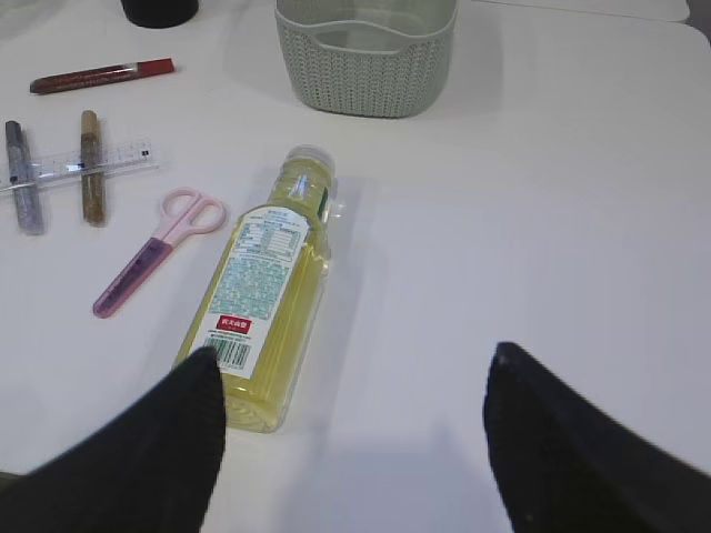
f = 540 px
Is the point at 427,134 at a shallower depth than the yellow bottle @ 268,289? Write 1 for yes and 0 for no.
0
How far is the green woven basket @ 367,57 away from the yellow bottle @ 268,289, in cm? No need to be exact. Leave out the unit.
22
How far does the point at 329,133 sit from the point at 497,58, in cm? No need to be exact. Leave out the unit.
21
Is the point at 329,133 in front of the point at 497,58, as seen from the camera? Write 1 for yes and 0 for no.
1
